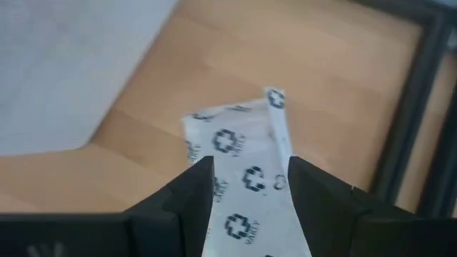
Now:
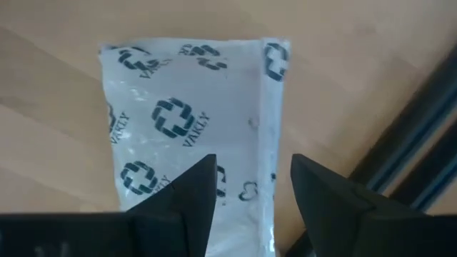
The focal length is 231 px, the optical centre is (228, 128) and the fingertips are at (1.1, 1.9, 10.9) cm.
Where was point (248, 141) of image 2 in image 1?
[271, 147]
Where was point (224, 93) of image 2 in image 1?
[252, 122]
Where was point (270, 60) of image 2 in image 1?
[272, 98]
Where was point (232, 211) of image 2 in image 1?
[272, 199]
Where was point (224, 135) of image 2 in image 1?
[256, 146]
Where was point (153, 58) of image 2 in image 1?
[211, 114]
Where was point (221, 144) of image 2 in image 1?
[256, 152]
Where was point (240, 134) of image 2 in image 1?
[266, 144]
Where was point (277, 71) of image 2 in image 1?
[278, 103]
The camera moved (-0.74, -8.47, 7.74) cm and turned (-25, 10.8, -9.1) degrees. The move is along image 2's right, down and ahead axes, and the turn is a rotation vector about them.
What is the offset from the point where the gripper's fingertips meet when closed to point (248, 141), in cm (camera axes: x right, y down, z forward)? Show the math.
Match in image 1: (271, 147)
Lens distortion: small
Corrected for the turn = (271, 147) rotated by (25, -10.8, 9.1) degrees = (232, 47)
Shift in y = 47 − 141 = -94 px
Pixels from centre = 47 − 128 = -81 px
Depth = (focal length × move down − pixels from centre × move ahead) ÷ shift = (231 × (-8.47) − (-81) × 7.74) ÷ (-94) = (-1956.57 − (-626.94)) ÷ (-94) = -1329.63 ÷ (-94) = 14.1 cm
Right of the camera = (x − centre x) × depth ÷ focal length = (248 − 228) × 14.1 ÷ 231 = 1.2 cm
Down from the camera = (y − centre y) × depth ÷ focal length = (141 − 128) × 14.1 ÷ 231 = 0.8 cm
Offset = (right, down, depth) − fingertips = (1.2, 0.8, 14.1) − (1.1, 1.9, 10.9) = (0.1, -1.1, 3.2) cm
Between the fingers? no
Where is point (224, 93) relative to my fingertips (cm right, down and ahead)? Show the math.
Match in image 1: (252, 122)
Lens distortion: small
Corrected for the turn = (252, 122) rotated by (25, -10.8, 9.1) degrees = (217, 14)
Shift in y = 14 − 93 = -79 px
Pixels from centre = 14 − 128 = -114 px
Depth = (focal length × move down − pixels from centre × move ahead) ÷ shift = (231 × (-8.47) − (-114) × 7.74) ÷ (-79) = (-1956.57 − (-882.36)) ÷ (-79) = -1074.21 ÷ (-79) = 13.6 cm
Right of the camera = (x − centre x) × depth ÷ focal length = (224 − 228) × 13.6 ÷ 231 = -0.2 cm
Down from the camera = (y − centre y) × depth ÷ focal length = (93 − 128) × 13.6 ÷ 231 = -2.1 cm
Offset = (right, down, depth) − fingertips = (-0.2, -2.1, 13.6) − (1.1, 1.9, 10.9) = (-1.3, -4.0, 2.7) cm
Between the fingers? no
